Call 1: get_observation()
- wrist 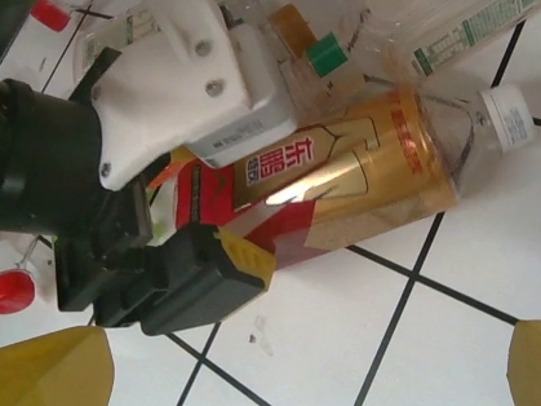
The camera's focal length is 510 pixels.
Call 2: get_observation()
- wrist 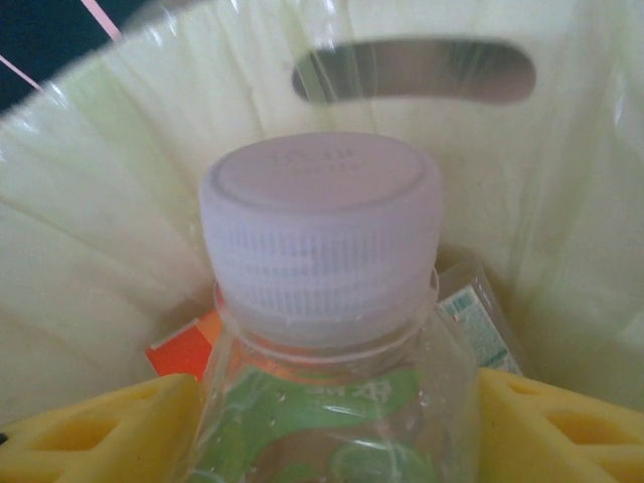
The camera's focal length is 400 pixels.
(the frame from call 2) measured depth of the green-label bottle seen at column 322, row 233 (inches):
2.6
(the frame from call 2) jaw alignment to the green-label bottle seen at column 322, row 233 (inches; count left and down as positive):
[0.1, -1.8]
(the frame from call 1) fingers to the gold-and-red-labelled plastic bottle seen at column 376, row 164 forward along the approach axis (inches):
5.8
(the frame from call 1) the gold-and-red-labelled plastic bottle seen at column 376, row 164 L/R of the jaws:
right
